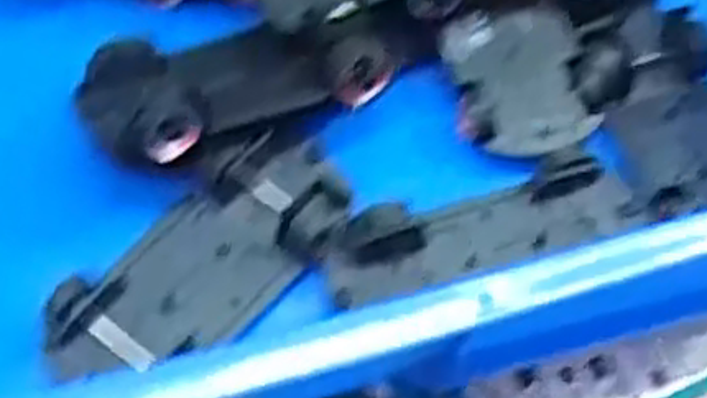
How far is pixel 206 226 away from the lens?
431 millimetres

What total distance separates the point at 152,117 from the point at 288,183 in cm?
6.4

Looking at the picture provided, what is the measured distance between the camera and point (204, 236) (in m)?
0.429

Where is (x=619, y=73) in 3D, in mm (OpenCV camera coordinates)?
(111, -53, 468)

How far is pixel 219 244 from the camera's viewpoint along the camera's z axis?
42.9 centimetres

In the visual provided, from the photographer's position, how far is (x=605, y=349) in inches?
16.47

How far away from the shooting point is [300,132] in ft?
1.469

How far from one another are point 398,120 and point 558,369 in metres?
0.124

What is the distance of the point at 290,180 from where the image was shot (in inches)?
17.43

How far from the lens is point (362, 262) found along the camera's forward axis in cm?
42.1

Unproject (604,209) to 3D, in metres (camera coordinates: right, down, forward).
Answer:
(0.100, 0.004, 0.443)

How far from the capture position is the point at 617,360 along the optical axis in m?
0.420

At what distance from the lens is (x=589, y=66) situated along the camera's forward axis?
0.471 meters

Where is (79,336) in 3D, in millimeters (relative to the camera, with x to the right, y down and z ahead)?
(-97, 49, 405)
